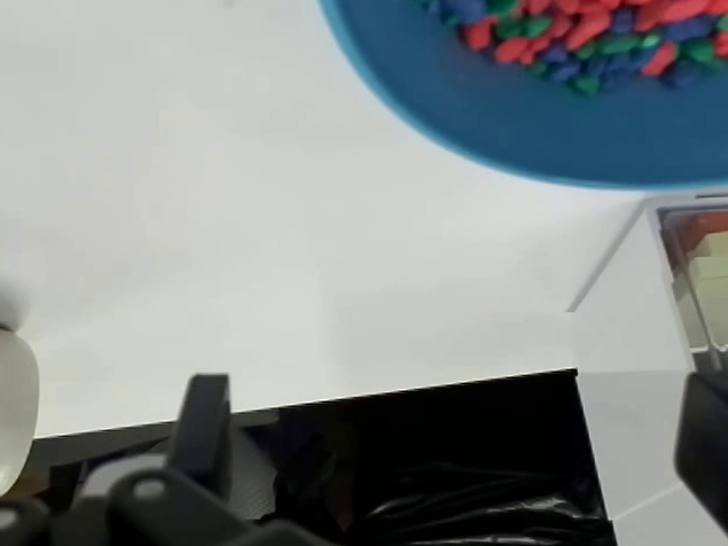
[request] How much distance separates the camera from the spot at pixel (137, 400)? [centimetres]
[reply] Approx. 48.9 cm.
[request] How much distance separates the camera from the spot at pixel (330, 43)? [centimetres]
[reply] Approx. 23.5 cm.
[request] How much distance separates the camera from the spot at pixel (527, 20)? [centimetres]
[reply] Approx. 16.4 cm.
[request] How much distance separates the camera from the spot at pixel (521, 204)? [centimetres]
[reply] Approx. 33.1 cm.
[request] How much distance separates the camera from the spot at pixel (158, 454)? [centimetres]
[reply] Approx. 147.4 cm.
